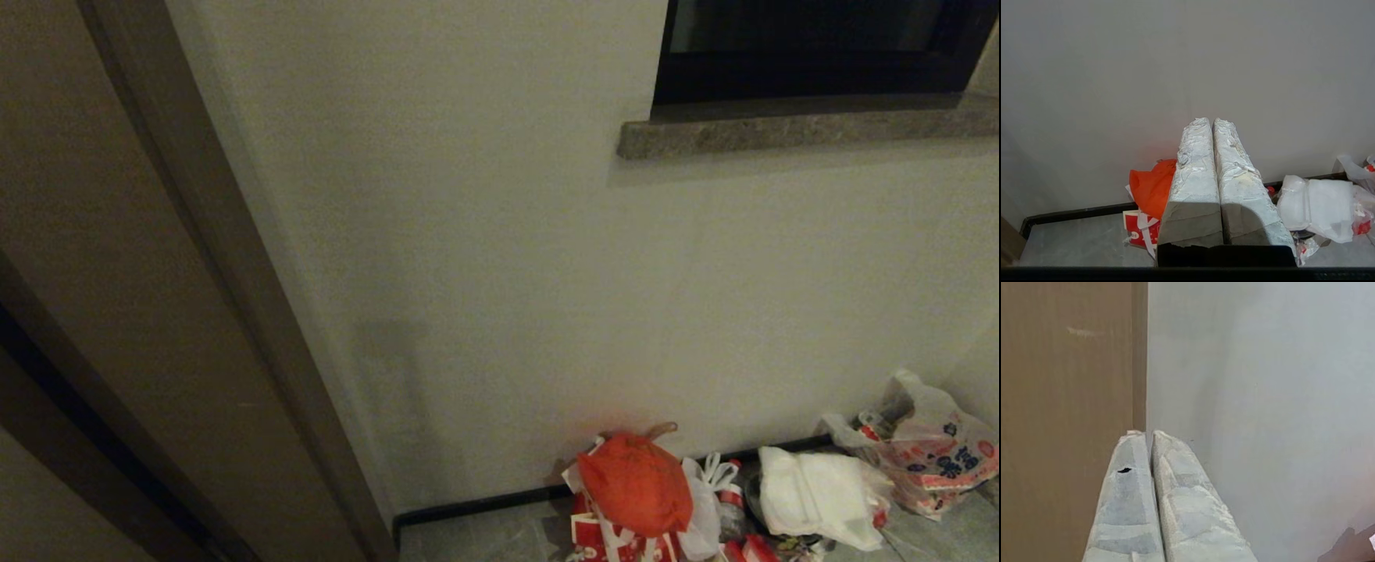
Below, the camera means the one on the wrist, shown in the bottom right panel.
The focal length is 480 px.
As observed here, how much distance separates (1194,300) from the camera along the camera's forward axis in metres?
0.551

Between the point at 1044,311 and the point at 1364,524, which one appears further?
the point at 1364,524

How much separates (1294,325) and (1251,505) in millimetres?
316

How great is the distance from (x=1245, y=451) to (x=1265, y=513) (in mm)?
163

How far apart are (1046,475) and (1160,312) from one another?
22.8 cm

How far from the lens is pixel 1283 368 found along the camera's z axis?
25.54 inches

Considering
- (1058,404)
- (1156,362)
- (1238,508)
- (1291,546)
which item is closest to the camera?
(1058,404)

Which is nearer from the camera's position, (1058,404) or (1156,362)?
(1058,404)

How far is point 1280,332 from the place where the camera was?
2.009 feet

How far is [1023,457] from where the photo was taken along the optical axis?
41.1cm

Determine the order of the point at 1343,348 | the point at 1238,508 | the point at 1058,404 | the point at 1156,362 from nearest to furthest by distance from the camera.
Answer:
the point at 1058,404, the point at 1156,362, the point at 1343,348, the point at 1238,508

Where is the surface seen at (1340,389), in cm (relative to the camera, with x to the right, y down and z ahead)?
(20.2, -4.2, 70.0)

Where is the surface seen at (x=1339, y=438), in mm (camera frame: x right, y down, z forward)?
(221, 28, 762)

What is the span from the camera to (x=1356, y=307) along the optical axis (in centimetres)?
62.5

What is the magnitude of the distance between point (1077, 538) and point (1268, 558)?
0.523 metres

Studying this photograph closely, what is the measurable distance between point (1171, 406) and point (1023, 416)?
0.885 ft

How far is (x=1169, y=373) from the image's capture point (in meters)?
0.600

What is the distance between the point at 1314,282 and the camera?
1.925ft

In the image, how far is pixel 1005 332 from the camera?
341mm

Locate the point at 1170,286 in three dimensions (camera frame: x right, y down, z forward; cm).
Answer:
(-2.1, -14.3, 53.2)

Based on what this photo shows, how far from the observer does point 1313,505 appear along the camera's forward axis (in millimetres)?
852

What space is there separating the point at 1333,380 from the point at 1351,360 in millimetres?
32

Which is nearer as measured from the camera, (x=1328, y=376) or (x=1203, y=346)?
(x=1203, y=346)
